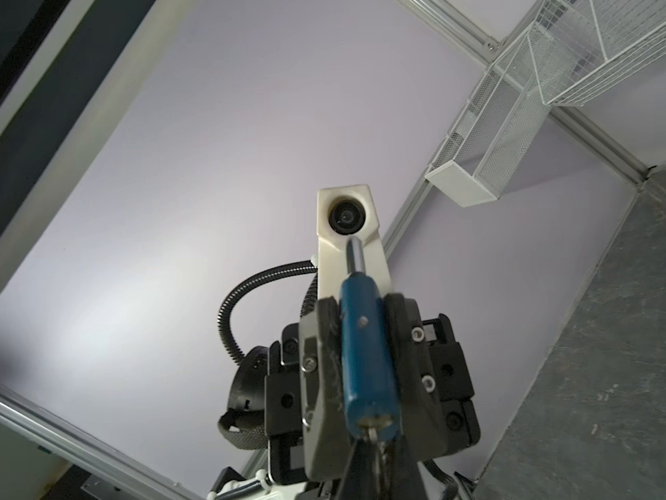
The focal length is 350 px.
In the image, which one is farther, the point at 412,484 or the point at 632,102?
the point at 632,102

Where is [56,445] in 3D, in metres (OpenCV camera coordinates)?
(-0.481, 0.324, 0.678)

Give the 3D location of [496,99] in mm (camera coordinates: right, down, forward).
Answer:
(332, -284, 670)

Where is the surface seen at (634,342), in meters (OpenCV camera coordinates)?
(0.467, 0.134, 0.476)

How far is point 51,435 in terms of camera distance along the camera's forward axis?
0.676m

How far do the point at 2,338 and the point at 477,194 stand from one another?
874 mm

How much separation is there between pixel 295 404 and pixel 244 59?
689mm

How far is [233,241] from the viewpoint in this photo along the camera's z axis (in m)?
0.699

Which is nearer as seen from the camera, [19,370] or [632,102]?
[632,102]

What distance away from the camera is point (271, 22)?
2.317 ft

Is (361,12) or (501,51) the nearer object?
(501,51)

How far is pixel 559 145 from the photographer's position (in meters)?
0.699

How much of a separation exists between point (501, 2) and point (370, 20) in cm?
24.9

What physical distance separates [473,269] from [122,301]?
0.681 meters

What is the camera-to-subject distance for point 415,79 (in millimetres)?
701

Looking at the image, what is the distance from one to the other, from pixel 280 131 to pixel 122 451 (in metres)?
0.635

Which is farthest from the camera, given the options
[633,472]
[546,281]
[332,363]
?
[546,281]

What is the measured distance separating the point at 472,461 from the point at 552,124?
69.7 cm

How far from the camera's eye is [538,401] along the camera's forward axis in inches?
23.40

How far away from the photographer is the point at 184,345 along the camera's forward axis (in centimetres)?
69.6

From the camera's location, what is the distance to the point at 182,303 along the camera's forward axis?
698 mm

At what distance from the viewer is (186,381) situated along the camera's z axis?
695 mm

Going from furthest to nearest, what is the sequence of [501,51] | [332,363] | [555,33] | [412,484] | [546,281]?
[546,281] → [501,51] → [555,33] → [332,363] → [412,484]
